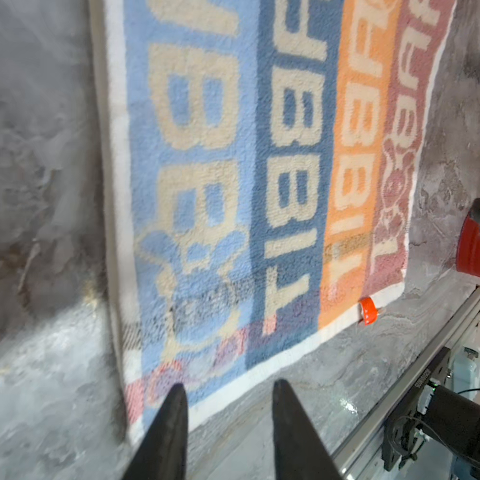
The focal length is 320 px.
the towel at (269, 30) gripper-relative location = right 1.9 cm; up 9.2 cm; forward 9.8 cm
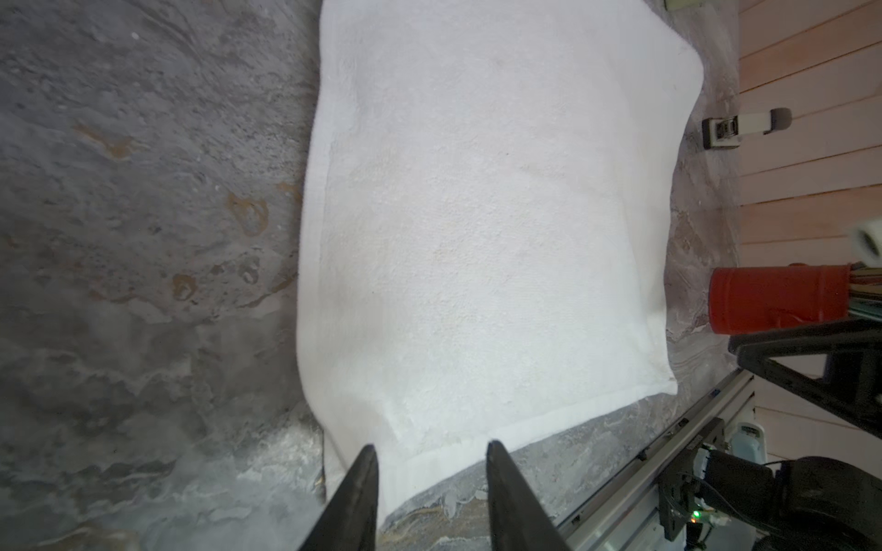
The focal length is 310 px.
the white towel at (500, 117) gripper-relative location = right 4.5 cm; up 8.8 cm; forward 15.2 cm
